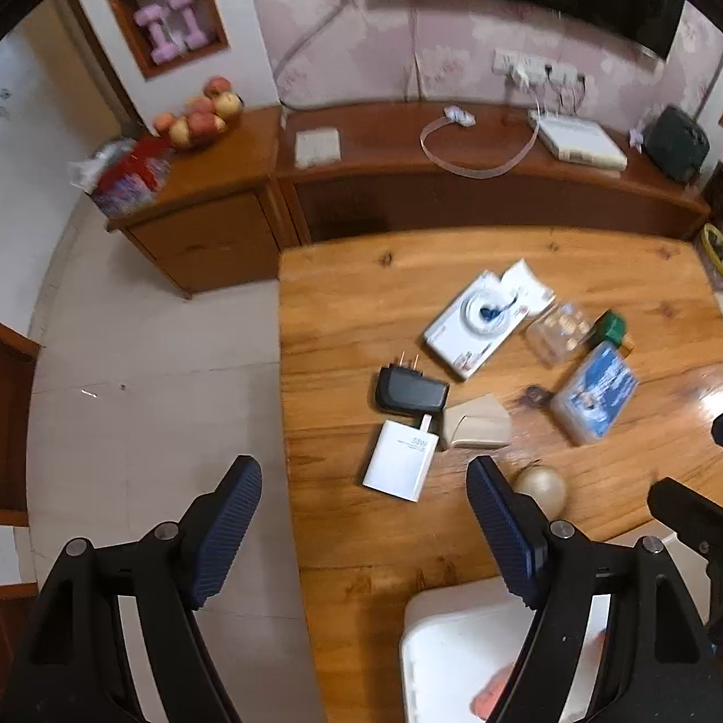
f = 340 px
The black plug at pixel <408, 392> is approximately 3.7 centimetres in width.
Measured end to end, the black plug at pixel <408, 392> is approximately 5.8 centimetres.
The width across the white charger at pixel <402, 457> works out to 4.4 centimetres.
